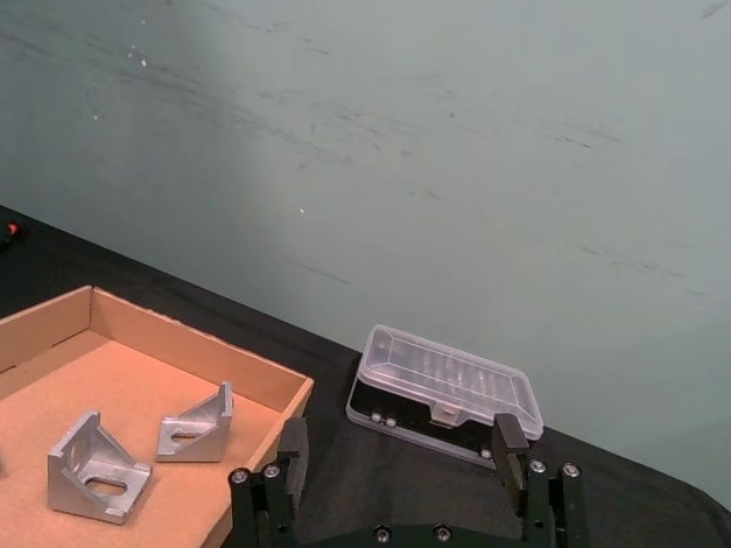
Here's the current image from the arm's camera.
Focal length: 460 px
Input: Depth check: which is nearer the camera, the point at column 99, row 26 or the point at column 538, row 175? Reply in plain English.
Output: In the comparison between the point at column 99, row 26 and the point at column 538, row 175, the closer to the camera is the point at column 538, row 175.
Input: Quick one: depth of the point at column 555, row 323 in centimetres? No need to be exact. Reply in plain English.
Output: The depth at the point at column 555, row 323 is 69 cm.
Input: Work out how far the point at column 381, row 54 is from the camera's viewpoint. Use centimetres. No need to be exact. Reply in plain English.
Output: The distance between the lens and the point at column 381, row 54 is 64 cm.
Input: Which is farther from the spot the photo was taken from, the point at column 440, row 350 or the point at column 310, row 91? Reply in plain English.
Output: Between the point at column 310, row 91 and the point at column 440, row 350, the one that lies farther from the camera is the point at column 310, row 91.
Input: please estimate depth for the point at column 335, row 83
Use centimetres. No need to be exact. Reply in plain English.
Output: Relative to the camera, the point at column 335, row 83 sits at a depth of 66 cm.
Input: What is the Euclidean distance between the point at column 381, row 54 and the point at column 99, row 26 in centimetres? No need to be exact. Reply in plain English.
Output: The direct distance between the point at column 381, row 54 and the point at column 99, row 26 works out to 47 cm.
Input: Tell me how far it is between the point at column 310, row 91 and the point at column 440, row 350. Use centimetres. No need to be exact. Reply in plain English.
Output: The Euclidean distance from the point at column 310, row 91 to the point at column 440, row 350 measures 45 cm.
